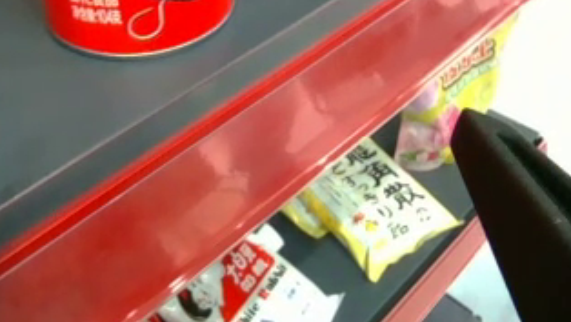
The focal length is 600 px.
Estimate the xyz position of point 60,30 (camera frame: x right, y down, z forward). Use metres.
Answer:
(-0.074, -0.044, 0.189)

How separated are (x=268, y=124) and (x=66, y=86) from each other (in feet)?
0.21

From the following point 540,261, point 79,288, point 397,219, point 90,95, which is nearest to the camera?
point 540,261

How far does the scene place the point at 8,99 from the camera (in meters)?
0.17

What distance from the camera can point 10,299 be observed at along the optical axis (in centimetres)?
13.4

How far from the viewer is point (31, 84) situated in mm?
178

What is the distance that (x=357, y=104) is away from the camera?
8.60 inches

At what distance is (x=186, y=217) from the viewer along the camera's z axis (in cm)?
17.0

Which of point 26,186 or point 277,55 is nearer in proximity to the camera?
point 26,186

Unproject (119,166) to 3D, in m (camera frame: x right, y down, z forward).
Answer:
(-0.044, 0.001, 0.156)

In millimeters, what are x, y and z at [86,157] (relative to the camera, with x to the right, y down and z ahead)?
(-54, -1, 157)

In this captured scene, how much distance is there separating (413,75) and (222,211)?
0.337ft

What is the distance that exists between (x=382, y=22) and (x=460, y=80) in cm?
50.8

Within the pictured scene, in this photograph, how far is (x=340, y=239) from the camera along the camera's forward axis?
2.148 feet

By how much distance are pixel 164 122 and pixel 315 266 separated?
48.6 centimetres

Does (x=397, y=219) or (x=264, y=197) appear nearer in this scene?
(x=264, y=197)

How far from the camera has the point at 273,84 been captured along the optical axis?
0.19 meters

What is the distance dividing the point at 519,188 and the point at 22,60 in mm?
151

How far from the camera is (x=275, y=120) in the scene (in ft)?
0.62

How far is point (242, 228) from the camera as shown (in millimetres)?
186

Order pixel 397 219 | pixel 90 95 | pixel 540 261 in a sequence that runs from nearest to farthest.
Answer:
pixel 540 261 < pixel 90 95 < pixel 397 219

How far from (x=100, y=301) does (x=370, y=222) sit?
20.56 inches
